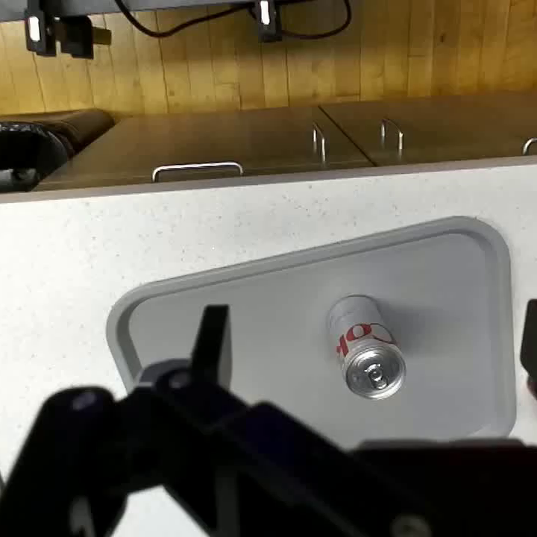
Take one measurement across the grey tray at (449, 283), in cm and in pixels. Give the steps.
Actual size ≈ 42.0 cm
Opposite edges: (111, 351), (512, 324)
Size in pixels = √((512 - 111)² + (351 - 324)²) = 402 px
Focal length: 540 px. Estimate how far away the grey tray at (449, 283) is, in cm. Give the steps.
Depth = focal length · actual size / size in pixels = 540 · 42.0 / 402 = 56.4 cm
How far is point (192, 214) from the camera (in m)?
0.525
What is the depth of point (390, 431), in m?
0.642
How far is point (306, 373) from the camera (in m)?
0.601
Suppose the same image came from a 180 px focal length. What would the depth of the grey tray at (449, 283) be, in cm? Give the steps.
Depth = focal length · actual size / size in pixels = 180 · 42.0 / 402 = 18.8 cm
